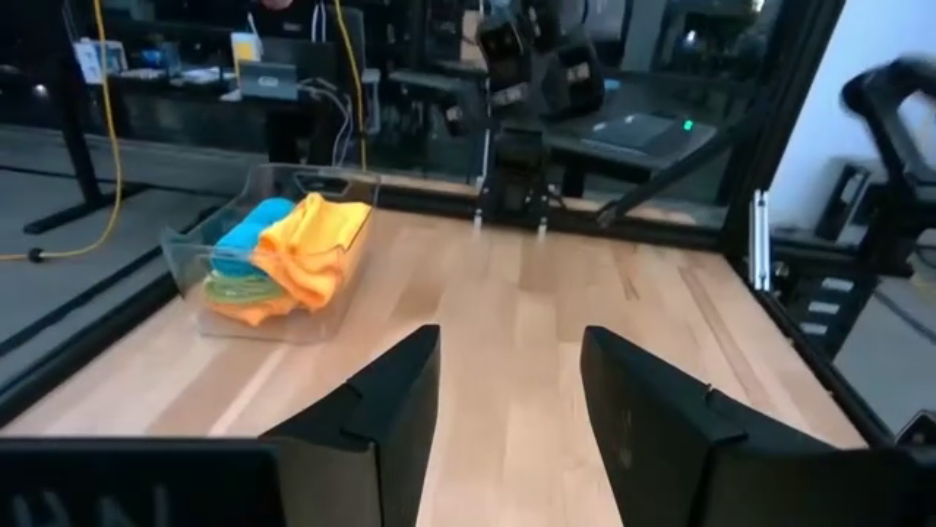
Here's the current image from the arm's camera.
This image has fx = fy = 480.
- If I wanted my jaws lined up with the orange towel located at x=307, y=251, how far would I slide sideways, in centimeters?
- Should be 18.3 cm left.
- How much more forward travel do the fingers need to be level with the orange towel located at x=307, y=251, in centimeters?
- 37.4 cm or so.
